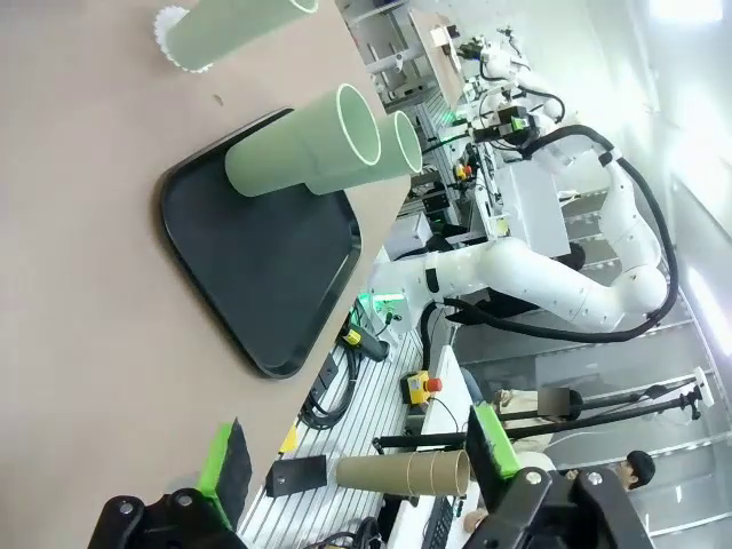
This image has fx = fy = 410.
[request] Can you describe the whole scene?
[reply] A robot workspace is seen sideways, with a brown tabletop holding a black tray and pale green cups, two of them on the tray. A white robot arm with a black cable stands beyond the table, near a stack of tan cups and some cables. More robot equipment and a few people are in the background of the bright room.
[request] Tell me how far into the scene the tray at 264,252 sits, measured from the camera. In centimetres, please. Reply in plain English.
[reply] The tray at 264,252 sits about 47.7 centimetres away.
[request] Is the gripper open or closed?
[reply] It is open.
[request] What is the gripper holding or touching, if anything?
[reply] Nothing; it is empty.
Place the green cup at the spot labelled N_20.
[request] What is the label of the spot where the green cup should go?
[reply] N_20
